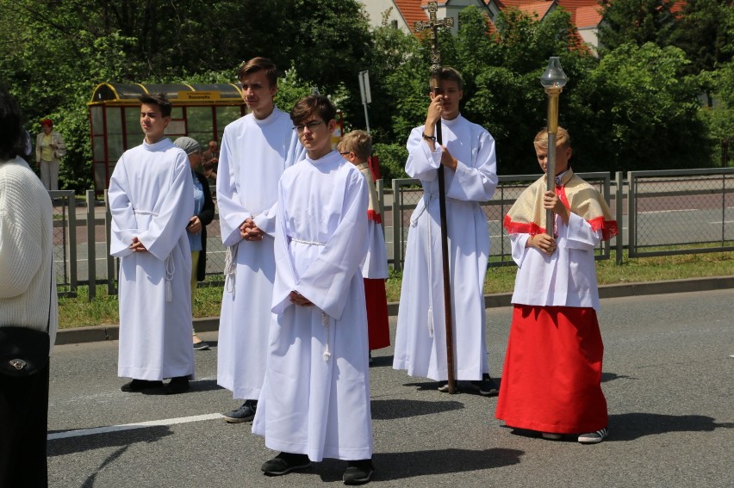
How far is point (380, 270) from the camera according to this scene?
30.6 feet

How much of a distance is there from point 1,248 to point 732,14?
41305mm

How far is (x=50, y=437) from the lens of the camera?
682cm

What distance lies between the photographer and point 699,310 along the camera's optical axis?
39.6 ft

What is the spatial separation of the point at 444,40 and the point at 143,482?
29824mm

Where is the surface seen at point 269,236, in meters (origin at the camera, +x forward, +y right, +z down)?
(7.10, -0.61, -0.05)

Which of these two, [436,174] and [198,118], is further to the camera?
[198,118]

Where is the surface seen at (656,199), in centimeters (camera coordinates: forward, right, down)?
(1561, 397, -61)

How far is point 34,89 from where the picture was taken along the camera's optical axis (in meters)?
30.5

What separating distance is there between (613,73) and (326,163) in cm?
3280

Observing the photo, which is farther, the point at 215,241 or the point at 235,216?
the point at 215,241

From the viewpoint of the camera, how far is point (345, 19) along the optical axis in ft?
129

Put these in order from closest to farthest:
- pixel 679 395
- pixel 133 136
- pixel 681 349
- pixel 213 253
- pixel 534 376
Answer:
pixel 534 376 < pixel 679 395 < pixel 681 349 < pixel 213 253 < pixel 133 136

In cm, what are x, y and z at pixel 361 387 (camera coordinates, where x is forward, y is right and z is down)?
(566, -3, 71)

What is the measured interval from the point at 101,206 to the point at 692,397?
774cm

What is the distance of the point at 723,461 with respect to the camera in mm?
6086

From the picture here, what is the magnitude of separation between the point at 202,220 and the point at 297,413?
4.42m

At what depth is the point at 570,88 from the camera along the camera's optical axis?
34.8 m

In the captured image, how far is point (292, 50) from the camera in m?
38.2

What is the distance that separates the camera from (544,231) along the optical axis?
6.73m

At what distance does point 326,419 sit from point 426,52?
31.1 metres

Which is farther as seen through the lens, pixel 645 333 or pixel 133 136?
pixel 133 136

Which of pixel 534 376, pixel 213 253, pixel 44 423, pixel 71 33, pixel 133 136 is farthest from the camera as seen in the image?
pixel 71 33
